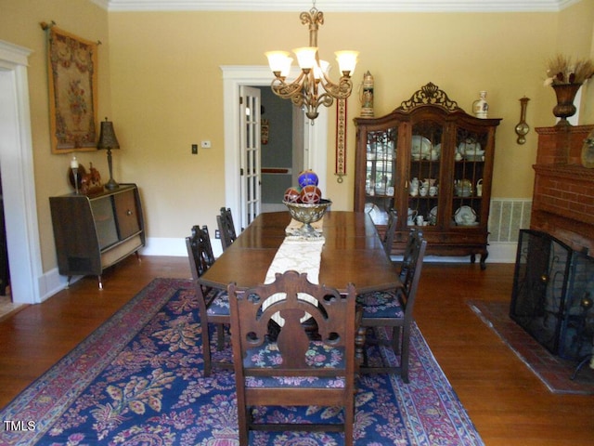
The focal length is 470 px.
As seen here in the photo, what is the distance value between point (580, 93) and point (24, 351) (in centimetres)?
510

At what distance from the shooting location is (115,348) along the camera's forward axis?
3090mm

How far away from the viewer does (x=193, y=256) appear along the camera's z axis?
2529mm

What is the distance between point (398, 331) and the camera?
3.08 m

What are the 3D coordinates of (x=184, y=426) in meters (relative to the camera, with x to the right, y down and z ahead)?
(-0.55, 0.99, 2.28)

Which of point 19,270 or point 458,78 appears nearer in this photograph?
point 19,270

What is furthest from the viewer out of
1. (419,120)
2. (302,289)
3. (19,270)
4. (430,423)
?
(419,120)

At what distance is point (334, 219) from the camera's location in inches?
149

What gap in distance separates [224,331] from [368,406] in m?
1.16

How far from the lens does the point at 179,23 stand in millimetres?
5047

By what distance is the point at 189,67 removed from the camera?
511 centimetres

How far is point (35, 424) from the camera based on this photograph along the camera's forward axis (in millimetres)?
2285

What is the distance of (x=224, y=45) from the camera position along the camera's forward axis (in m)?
5.07

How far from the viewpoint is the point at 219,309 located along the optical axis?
8.43 ft

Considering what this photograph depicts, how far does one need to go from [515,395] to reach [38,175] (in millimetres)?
3865

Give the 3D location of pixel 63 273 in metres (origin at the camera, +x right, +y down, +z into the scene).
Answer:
(-2.10, 0.45, 4.20)

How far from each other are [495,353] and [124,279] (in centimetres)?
336

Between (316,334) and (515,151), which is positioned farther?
(515,151)

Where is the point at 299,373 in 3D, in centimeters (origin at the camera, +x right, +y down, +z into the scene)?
(1, 60, 185)

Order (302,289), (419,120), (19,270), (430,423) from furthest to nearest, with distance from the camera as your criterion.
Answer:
(419,120) > (19,270) > (430,423) > (302,289)

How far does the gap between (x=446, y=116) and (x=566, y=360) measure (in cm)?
269

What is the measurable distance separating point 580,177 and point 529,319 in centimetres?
107

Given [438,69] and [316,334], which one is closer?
[316,334]
